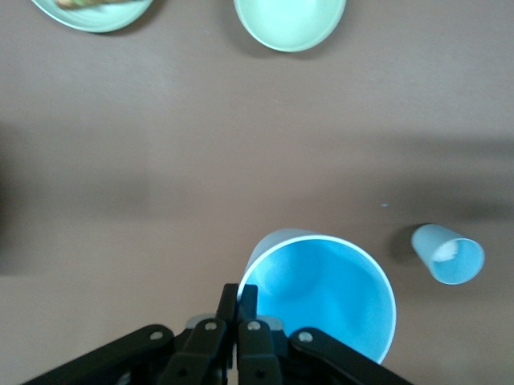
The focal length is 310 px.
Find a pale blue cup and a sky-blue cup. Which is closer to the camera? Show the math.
Pale blue cup: at (454, 258), depth ≈ 49.6 cm
Sky-blue cup: at (318, 281), depth ≈ 22.2 cm
Compare the depths: 22.2 < 49.6
Answer: sky-blue cup
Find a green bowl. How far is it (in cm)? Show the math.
Location: (287, 26)
Endpoints: (244, 26), (336, 26)
Size in pixels = 336 − 244 = 92 px
Physical size ≈ 11.5 cm
Depth = focal length × physical size ÷ size in pixels = 310 × 11.5 ÷ 92 = 38.8 cm
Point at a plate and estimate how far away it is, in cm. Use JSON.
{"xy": [104, 18], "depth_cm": 42.3}
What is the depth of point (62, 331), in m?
0.588
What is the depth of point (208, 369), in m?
0.089
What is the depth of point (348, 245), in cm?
15.0
